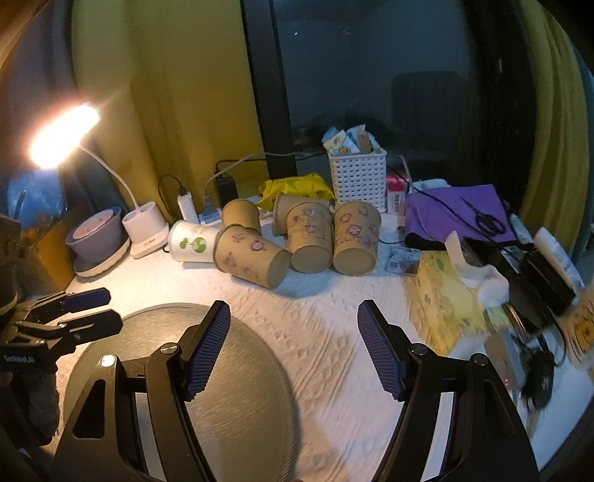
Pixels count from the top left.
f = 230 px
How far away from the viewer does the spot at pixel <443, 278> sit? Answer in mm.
Its depth is about 198 mm.
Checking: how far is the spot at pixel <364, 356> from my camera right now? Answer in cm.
Estimated at 19.5 cm.
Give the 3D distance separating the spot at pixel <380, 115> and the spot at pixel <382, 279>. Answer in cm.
50.6 cm
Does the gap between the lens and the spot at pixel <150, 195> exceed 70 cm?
Nope
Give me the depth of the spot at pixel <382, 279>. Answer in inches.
The depth is 10.8 in.
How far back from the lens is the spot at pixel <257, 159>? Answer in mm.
415 mm.
